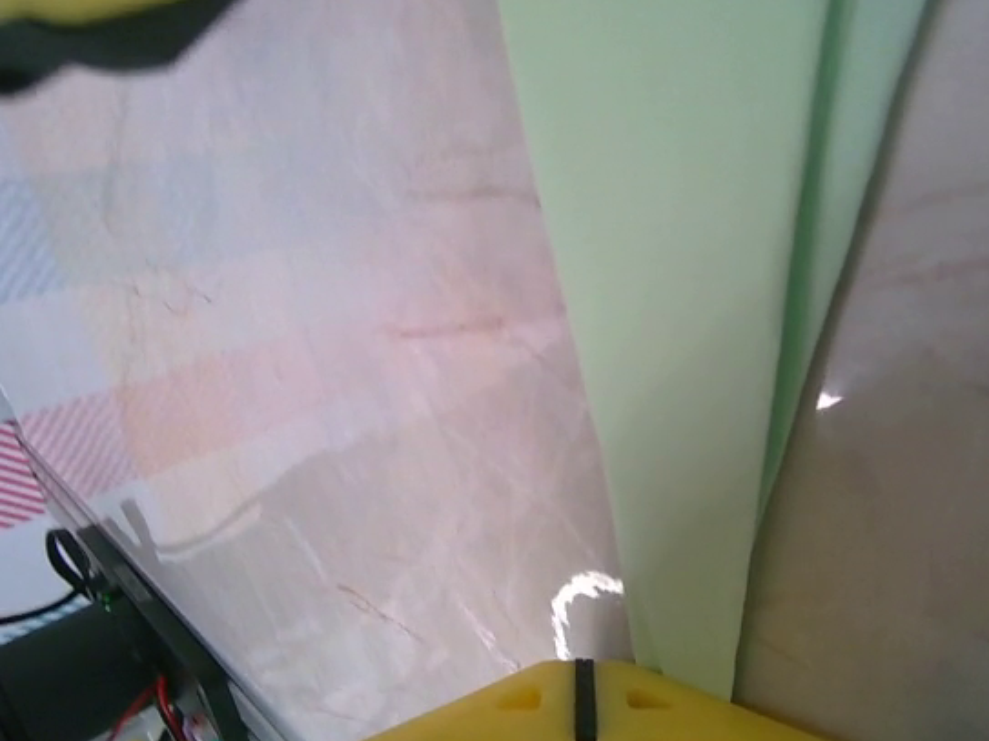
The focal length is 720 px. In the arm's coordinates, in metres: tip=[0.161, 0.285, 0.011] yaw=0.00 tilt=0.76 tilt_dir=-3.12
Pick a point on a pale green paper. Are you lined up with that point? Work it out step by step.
Pale green paper: at (665, 99)
Where the gripper would land if lowered straight down: (608, 679)
Error right in the picture ≈ 0.007 m
Error up in the picture ≈ 0.071 m
Picture right, in the arm's axes = (cos(yaw), sin(yaw)) = (cos(0.00), sin(0.00)) = (1.000, 0.000)
Picture up, in the arm's axes = (-sin(yaw), cos(yaw)) = (0.000, 1.000)
Move = error right × picture right + error up × picture up = 0.007 × (1.000, 0.000) + 0.071 × (0.000, 1.000) = (0.007, 0.071) m
New position = tip + move = (0.161, 0.285) + (0.007, 0.071) = (0.168, 0.356) m
Distance to move = √(0.007² + 0.071²) = 0.071 m
Lined up (within 0.02 m)? 0.071 ≥ 0.02, so no
